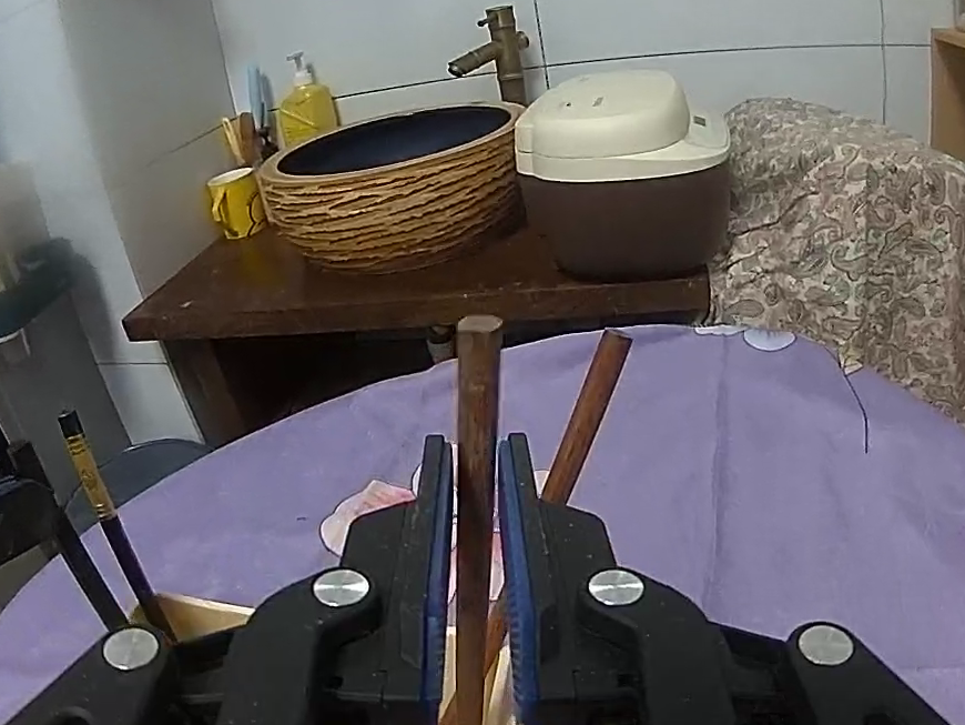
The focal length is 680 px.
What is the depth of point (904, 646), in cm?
27.2
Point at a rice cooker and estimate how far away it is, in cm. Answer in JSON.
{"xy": [622, 169], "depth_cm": 65.3}
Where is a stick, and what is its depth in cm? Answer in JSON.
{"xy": [610, 354], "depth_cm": 16.9}
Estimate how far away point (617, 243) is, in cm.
70.2
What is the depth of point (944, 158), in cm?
65.8
